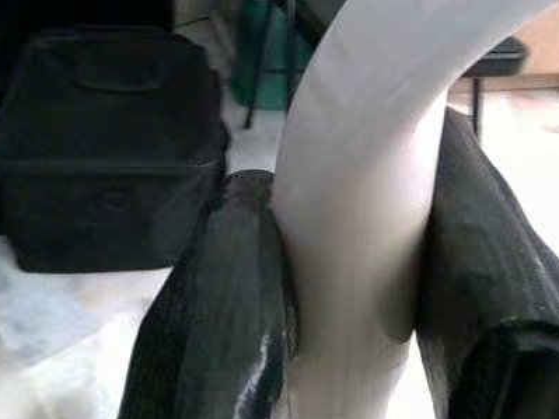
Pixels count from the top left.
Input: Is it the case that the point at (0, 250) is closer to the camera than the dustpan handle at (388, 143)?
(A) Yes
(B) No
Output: B
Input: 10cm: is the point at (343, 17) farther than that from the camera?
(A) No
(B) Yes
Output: A
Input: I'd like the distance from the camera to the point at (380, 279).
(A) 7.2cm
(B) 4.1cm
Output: A
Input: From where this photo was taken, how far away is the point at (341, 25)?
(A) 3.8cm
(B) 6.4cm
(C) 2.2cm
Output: B
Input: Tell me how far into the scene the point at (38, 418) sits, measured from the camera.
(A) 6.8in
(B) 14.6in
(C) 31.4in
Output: C
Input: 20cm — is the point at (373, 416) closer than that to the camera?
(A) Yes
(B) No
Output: A
